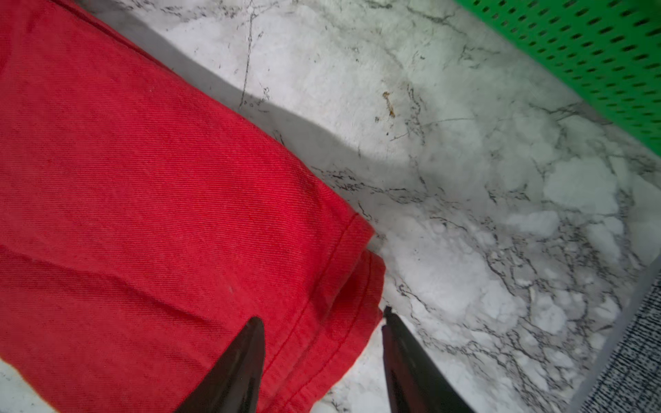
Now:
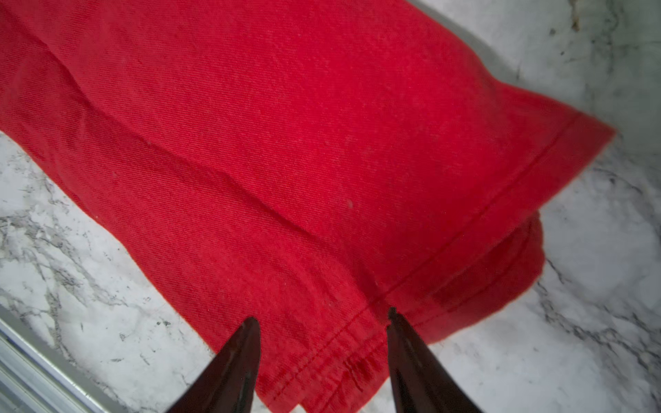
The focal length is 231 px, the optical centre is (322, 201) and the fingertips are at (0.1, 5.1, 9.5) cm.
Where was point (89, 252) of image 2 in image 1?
out of view
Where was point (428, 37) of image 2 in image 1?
[263, 149]
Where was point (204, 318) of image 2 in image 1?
out of view
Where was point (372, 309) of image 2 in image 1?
[268, 373]
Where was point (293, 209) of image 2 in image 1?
[184, 299]
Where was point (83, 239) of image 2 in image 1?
out of view
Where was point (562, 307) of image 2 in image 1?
[433, 331]
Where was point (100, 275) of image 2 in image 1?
out of view
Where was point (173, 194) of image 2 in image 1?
[62, 308]
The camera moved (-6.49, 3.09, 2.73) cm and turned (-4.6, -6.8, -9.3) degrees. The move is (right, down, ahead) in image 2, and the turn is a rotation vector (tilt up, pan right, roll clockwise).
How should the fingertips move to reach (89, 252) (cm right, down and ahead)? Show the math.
In image 1: out of view, so can't triangulate
Depth by eye ≈ 19.2 cm
Right of the camera ≈ -19.4 cm
Down from the camera ≈ 4.0 cm
From the fingertips = (right, down, depth) − fingertips = (-19.4, 4.0, 19.2) − (0.1, 5.1, 9.5) = (-19.5, -1.1, 9.7) cm
Between the fingers? no
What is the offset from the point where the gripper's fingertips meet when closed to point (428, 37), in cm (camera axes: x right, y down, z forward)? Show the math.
In image 1: (263, 149)
Lens distortion: small
With the camera's turn undone = (263, 149) rotated by (4.6, 6.8, 9.3) degrees = (301, 124)
Parallax in x = 301 − 428 = -127 px
Pixels from centre = 301 − 322 = -21 px
Depth = (focal length × move right − pixels from centre × move ahead) ÷ parallax = (231 × (-6.49) − (-21) × 2.73) ÷ (-127) = (-1499.19 − (-57.33)) ÷ (-127) = -1441.86 ÷ (-127) = 11.4 cm
Right of the camera ≈ 5.2 cm
Down from the camera ≈ -7.6 cm
From the fingertips = (right, down, depth) − fingertips = (5.2, -7.6, 11.4) − (0.1, 5.1, 9.5) = (5.1, -12.7, 1.9) cm
Between the fingers? no
